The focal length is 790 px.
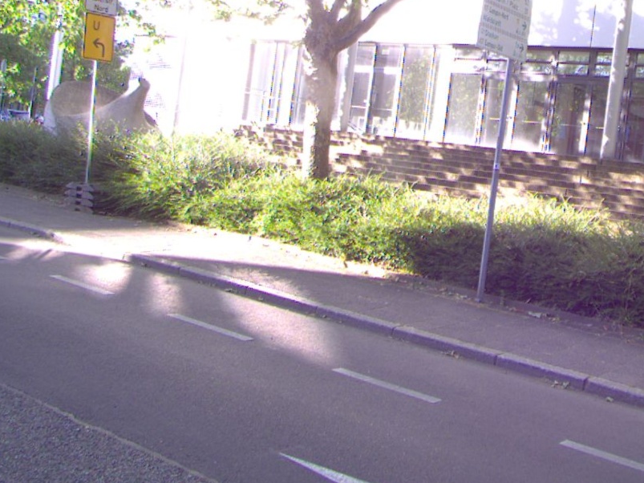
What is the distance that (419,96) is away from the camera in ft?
118

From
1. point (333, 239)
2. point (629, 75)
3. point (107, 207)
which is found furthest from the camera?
point (629, 75)

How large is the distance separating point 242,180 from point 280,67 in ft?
66.8

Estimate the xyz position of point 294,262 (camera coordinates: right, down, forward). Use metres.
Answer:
(-0.31, 0.26, 10.76)

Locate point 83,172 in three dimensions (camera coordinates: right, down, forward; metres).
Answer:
(-4.06, -1.19, 14.99)

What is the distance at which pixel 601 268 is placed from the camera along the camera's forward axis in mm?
8521

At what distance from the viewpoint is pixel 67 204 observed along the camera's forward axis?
49.1 ft

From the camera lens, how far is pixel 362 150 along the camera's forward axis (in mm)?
21020

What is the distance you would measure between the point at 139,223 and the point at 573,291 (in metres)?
7.46

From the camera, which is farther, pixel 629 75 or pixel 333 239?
pixel 629 75

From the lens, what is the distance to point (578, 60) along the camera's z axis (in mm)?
26942

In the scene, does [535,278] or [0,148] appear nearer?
[535,278]

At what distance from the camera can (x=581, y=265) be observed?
8656 millimetres

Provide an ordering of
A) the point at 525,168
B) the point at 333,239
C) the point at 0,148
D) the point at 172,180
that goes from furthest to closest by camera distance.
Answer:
the point at 525,168
the point at 0,148
the point at 172,180
the point at 333,239

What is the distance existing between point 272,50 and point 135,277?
2405 cm

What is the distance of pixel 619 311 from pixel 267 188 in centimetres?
628

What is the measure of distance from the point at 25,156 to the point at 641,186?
12088mm

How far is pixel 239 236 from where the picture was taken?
12.1 m

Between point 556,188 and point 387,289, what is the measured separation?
27.4 feet

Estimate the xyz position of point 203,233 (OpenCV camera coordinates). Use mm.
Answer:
(-1729, -140, 12699)

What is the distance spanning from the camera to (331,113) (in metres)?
12.0

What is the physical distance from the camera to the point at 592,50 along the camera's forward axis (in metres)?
21.8
